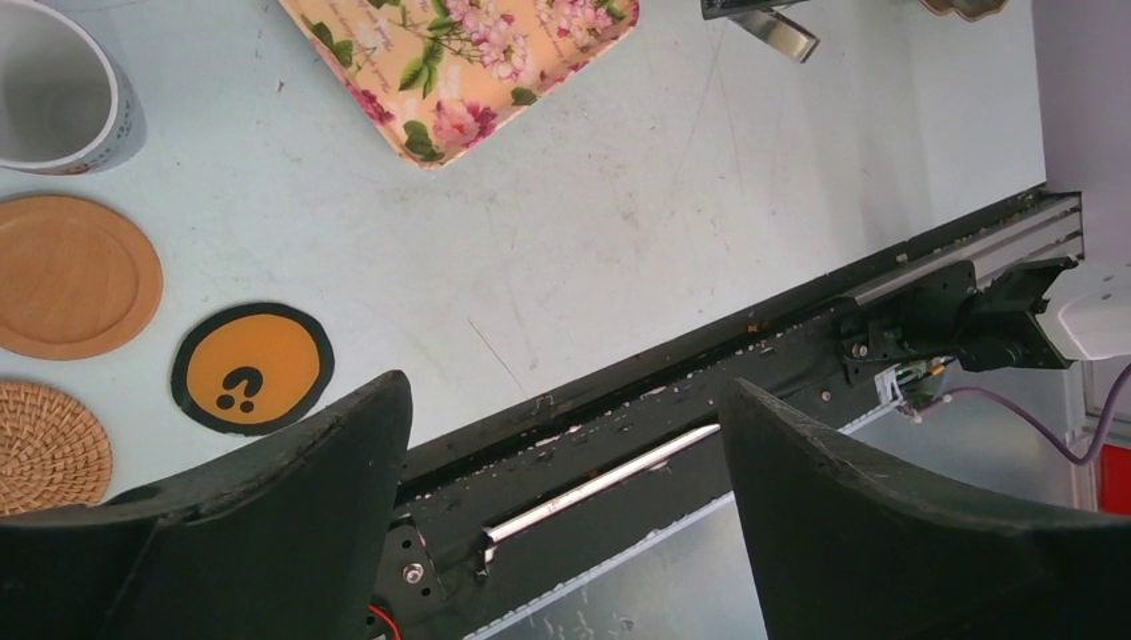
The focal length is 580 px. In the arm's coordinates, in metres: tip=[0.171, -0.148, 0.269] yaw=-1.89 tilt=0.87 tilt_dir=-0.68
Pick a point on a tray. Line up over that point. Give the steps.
Tray: at (446, 66)
Spot straight below the gripper: (415, 316)
Offset right in the image ≈ 0.023 m
Offset up in the image ≈ 0.167 m
Image right, in the arm's axes = (cos(yaw), sin(yaw)) = (cos(-1.89), sin(-1.89)) = (-0.314, -0.949)
Image up, in the arm's axes = (-sin(yaw), cos(yaw)) = (0.949, -0.314)
Move = offset right · image right + offset up · image up = 0.023 · (-0.314, -0.949) + 0.167 · (0.949, -0.314) = (0.151, -0.074) m
Target = tip + move = (0.171, -0.148) + (0.151, -0.074) = (0.322, -0.222) m
Distance to move = √(0.151² + (-0.074)²) = 0.168 m
Already lined up (within 0.02 m)? 0.168 ≥ 0.02, so no
